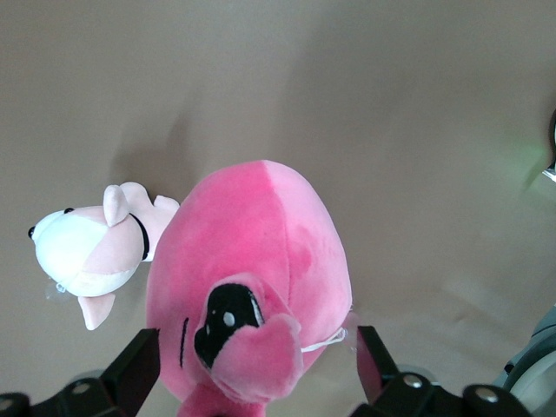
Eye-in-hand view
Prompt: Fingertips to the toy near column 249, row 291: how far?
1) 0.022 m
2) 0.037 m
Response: 2

